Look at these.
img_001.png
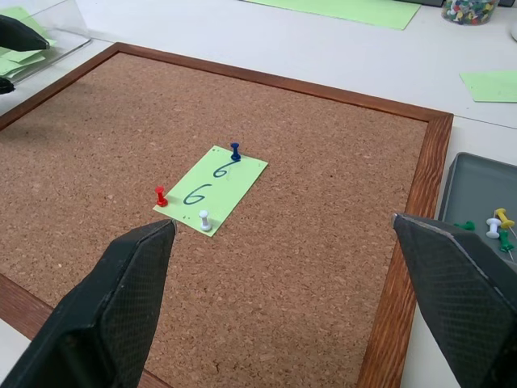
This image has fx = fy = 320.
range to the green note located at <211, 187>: 238 mm.
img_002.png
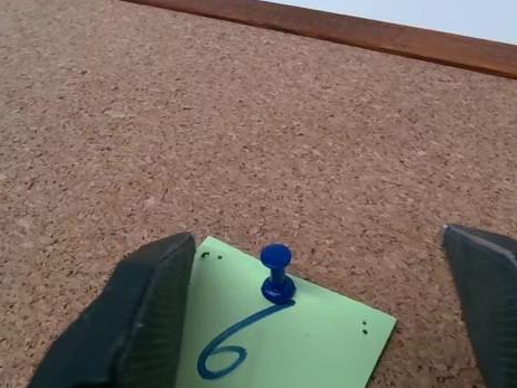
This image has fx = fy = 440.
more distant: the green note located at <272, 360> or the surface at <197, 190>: The surface at <197, 190>.
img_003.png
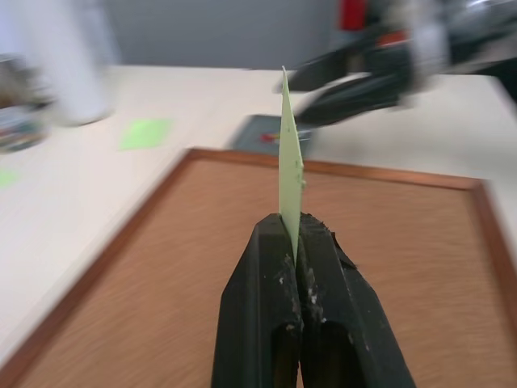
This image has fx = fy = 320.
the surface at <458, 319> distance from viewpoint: 214 mm.
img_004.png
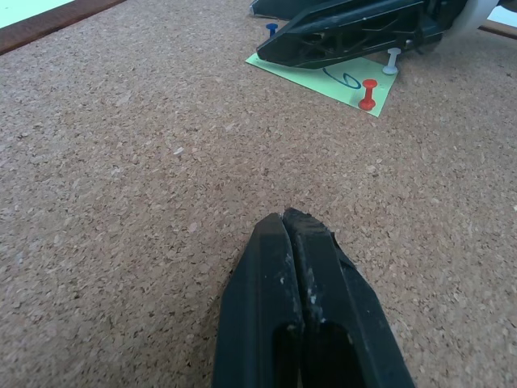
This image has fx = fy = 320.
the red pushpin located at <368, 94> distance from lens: 151 mm.
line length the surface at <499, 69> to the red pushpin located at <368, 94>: 118 mm.
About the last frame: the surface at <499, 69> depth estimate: 201 mm.
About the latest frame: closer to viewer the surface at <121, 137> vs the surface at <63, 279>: The surface at <63, 279>.
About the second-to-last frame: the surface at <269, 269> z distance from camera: 66 mm.
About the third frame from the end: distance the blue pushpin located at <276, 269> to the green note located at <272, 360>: 19 mm.
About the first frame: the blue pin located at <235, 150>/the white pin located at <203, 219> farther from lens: The blue pin.
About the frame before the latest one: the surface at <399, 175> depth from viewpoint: 333 mm.
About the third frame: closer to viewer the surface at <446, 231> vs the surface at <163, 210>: The surface at <446, 231>.
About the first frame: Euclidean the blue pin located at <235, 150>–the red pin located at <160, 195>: 67 mm.
